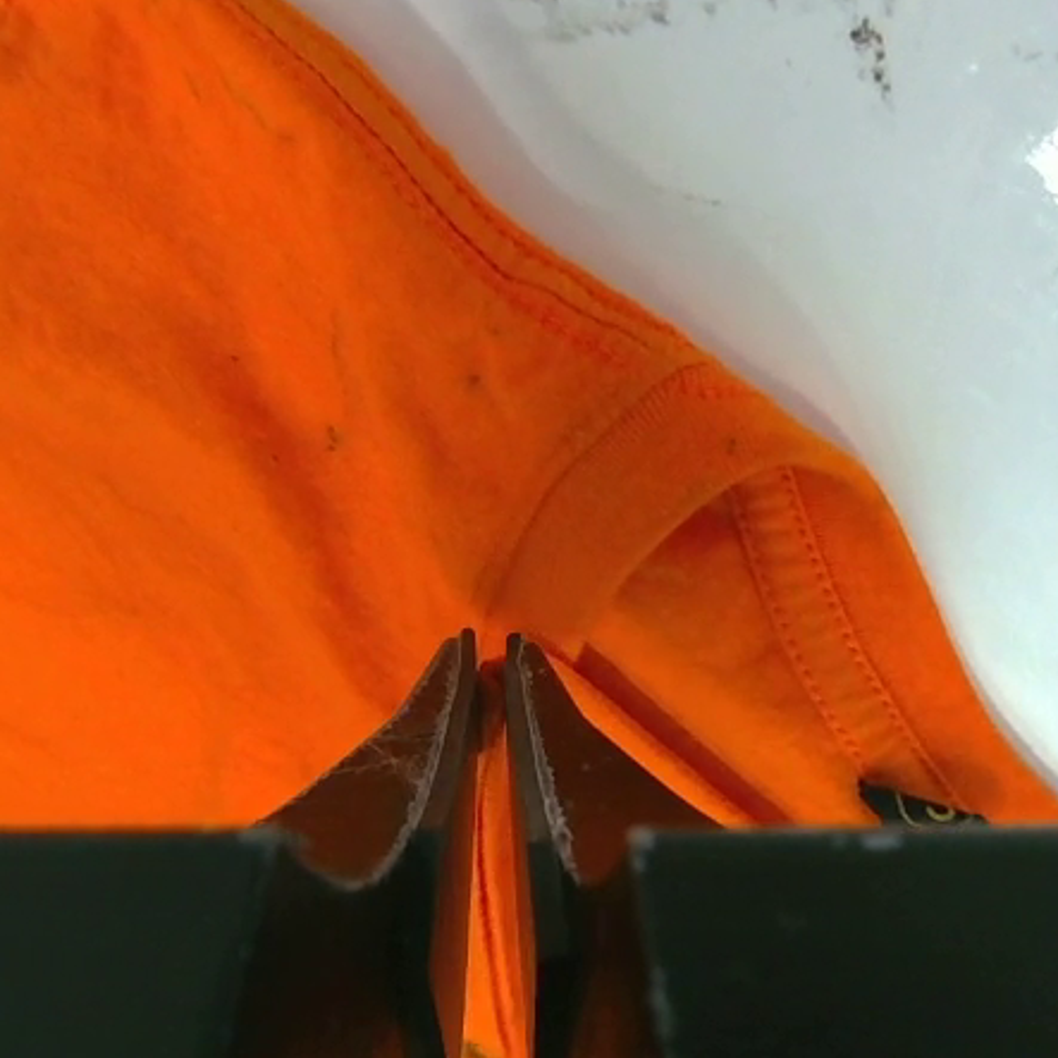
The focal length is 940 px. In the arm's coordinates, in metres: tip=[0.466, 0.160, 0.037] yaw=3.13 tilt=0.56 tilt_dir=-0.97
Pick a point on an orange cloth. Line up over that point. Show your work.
Orange cloth: at (168, 402)
Spot straight below the gripper: (490, 660)
Error right in the image ≈ -0.063 m
Error up in the image ≈ 0.034 m
Image right, in the arm's axes = (cos(yaw), sin(yaw)) = (cos(3.13), sin(3.13)) = (-1.000, 0.012)
Image up, in the arm's axes = (-sin(yaw), cos(yaw)) = (-0.012, -1.000)
Move = error right · image right + error up · image up = -0.063 · (-1.000, 0.012) + 0.034 · (-0.012, -1.000) = (0.063, -0.035) m
Target = tip + move = (0.466, 0.160) + (0.063, -0.035) = (0.529, 0.125) m
Length of the move = √(0.063² + (-0.035)²) = 0.072 m
Lined up before moving (within 0.02 m)? 0.072 ≥ 0.02, so no
